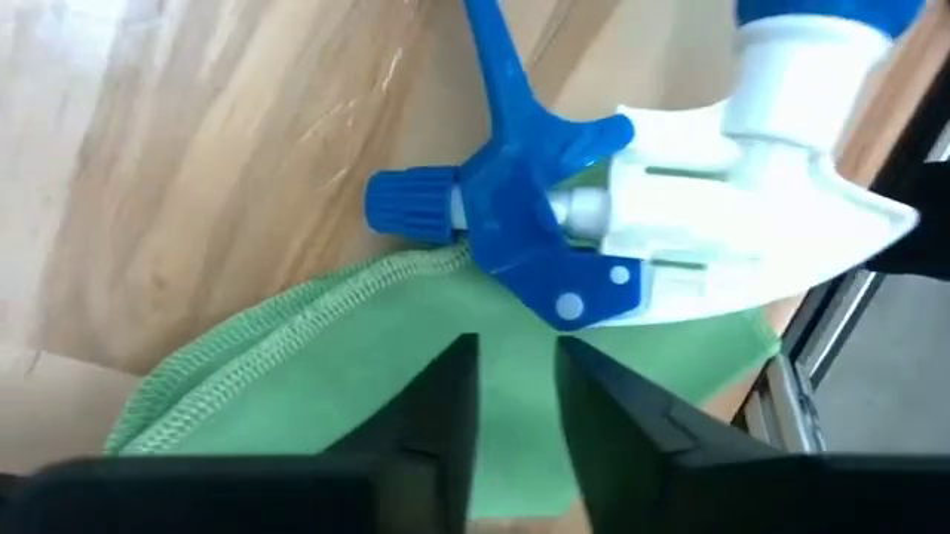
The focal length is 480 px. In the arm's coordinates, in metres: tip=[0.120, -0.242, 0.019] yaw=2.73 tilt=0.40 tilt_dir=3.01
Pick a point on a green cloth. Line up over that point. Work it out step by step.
Green cloth: pixel (356, 356)
Spot straight below the gripper: (491, 329)
Gap right in the picture ~ -0.035 m
Gap up in the picture ~ -0.003 m
Picture right, in the arm's axes = (cos(yaw), sin(yaw)) = (cos(2.73), sin(2.73)) = (-0.916, 0.400)
Picture up, in the arm's axes = (-sin(yaw), cos(yaw)) = (-0.400, -0.916)
Move = gap right * picture right + gap up * picture up = -0.035 * (-0.916, 0.400) + (-0.003) * (-0.400, -0.916) = (0.033, -0.011) m
Goal = tip + move = (0.120, -0.242) + (0.033, -0.011) = (0.153, -0.253) m
Distance to move = sqrt(0.033**2 + (-0.011)**2) = 0.035 m
Already lined up (within 0.02 m)? 0.035 >= 0.02, so no
